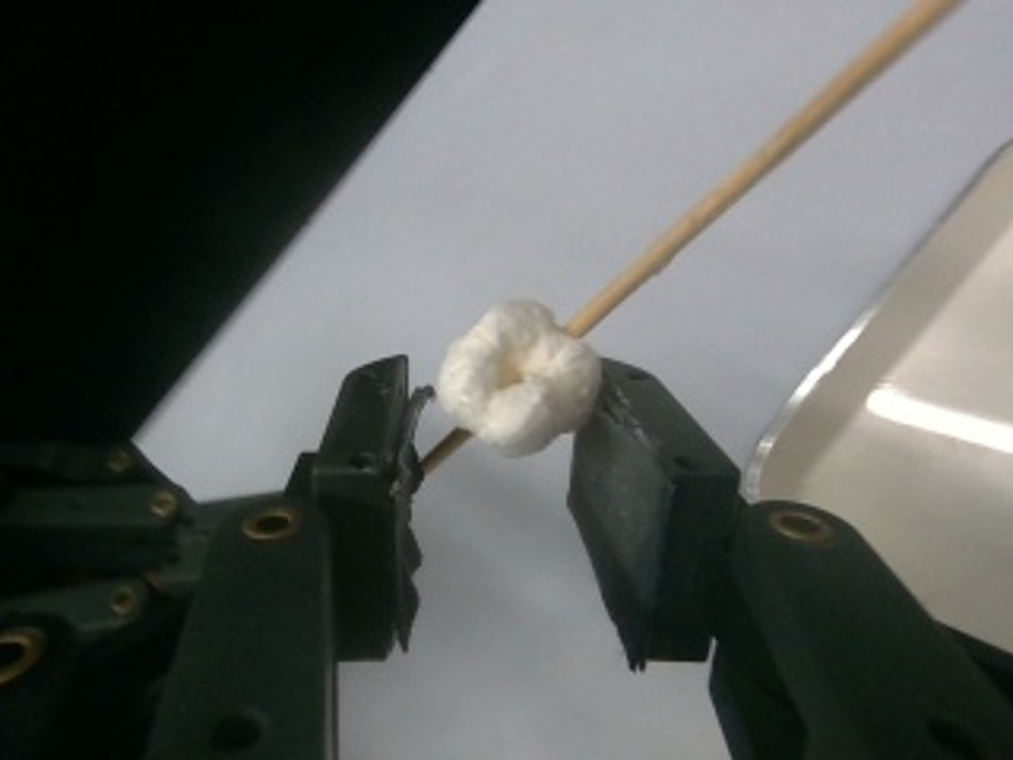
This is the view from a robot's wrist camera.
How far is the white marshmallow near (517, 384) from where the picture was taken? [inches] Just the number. 3
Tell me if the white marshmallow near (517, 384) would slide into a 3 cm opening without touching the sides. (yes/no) Yes.
